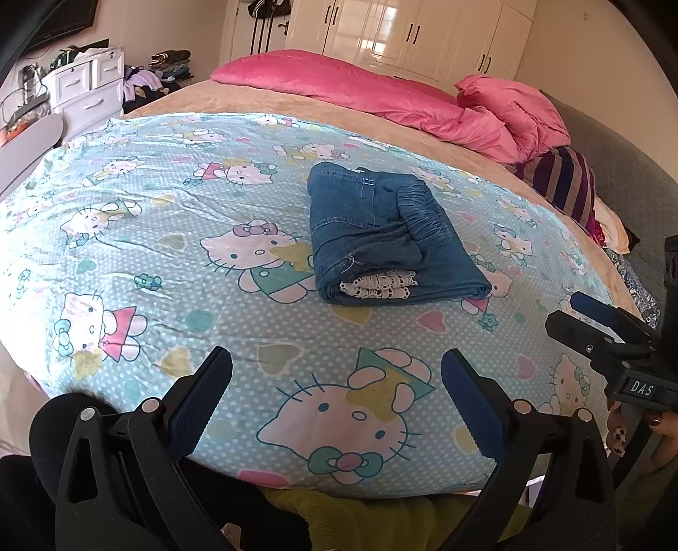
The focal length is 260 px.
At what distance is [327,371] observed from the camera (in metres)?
0.18

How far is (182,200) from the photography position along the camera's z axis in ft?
0.89

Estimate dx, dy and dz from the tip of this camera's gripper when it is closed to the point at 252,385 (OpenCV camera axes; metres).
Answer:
(-0.057, 0.037, 0.029)

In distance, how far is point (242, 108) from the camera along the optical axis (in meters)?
0.58

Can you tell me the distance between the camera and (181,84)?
139.2 cm

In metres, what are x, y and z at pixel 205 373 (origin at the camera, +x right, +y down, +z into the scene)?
(-0.050, 0.036, 0.085)

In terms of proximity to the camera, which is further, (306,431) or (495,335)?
(495,335)

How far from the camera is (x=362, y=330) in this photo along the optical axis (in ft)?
0.67

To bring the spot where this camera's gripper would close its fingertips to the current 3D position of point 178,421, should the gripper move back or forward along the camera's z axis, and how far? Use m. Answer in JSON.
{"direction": "back", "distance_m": 0.070}

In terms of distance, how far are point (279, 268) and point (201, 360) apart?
0.353 ft

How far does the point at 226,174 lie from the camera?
1.067 ft

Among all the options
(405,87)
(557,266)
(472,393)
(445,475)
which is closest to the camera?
(472,393)

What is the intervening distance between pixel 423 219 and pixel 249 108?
2.076 feet

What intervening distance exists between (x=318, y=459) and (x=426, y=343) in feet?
0.42

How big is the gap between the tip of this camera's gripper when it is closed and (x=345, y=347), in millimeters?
63

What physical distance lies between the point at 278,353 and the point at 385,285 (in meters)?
0.10

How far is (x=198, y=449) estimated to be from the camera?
0.417 feet

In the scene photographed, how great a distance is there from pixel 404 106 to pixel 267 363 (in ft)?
3.00

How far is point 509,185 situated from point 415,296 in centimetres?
69.8

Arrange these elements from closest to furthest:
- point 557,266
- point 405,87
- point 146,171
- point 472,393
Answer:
point 472,393 → point 146,171 → point 557,266 → point 405,87

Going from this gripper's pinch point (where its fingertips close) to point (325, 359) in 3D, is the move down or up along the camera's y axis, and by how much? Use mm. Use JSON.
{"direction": "down", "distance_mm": 23}

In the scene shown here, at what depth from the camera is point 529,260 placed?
34.9 centimetres

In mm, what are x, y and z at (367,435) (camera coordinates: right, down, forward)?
(21, 107, 155)

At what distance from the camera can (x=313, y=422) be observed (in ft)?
0.50

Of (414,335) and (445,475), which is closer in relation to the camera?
(445,475)

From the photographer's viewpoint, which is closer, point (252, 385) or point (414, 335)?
point (252, 385)

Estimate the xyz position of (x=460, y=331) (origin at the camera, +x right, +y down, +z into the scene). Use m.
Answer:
(0.115, 0.049, 0.221)
